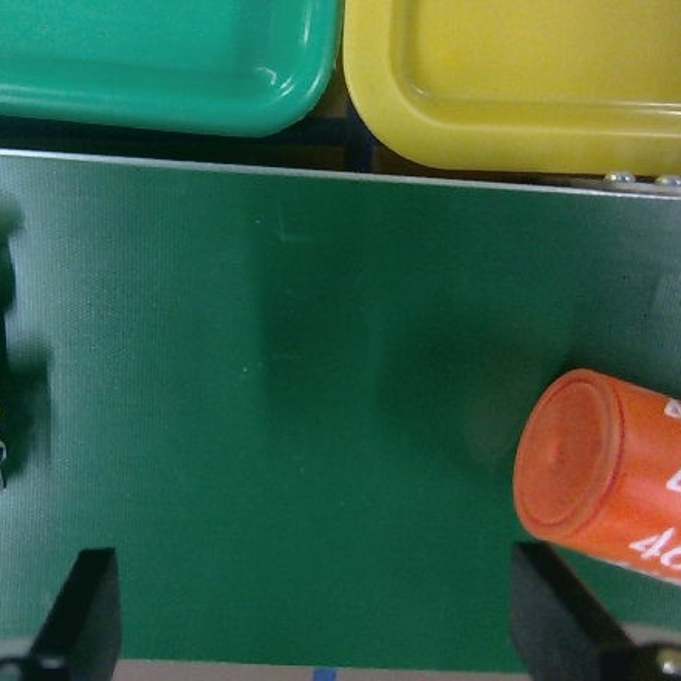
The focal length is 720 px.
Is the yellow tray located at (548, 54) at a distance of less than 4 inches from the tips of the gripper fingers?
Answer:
Nope.
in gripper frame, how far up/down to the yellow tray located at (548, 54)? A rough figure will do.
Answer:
You'd move 0.14 meters up.
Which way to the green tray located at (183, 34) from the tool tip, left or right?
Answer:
Left, as far as I can tell.
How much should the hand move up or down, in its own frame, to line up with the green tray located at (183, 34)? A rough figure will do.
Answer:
It's 0.14 meters up in the gripper's frame.
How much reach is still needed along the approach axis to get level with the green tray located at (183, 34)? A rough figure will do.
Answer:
Something like 0.10 meters.
